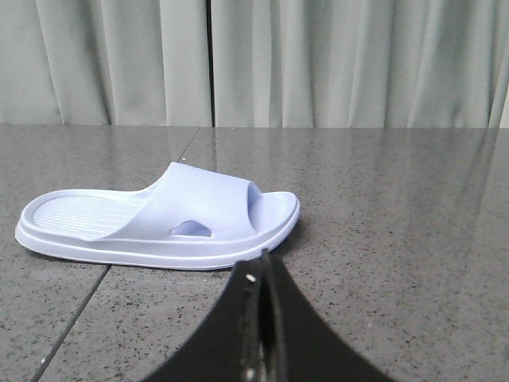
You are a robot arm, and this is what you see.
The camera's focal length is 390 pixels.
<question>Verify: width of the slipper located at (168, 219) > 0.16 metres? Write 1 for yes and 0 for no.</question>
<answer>0</answer>
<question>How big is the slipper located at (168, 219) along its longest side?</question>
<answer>Roughly 0.23 metres.</answer>
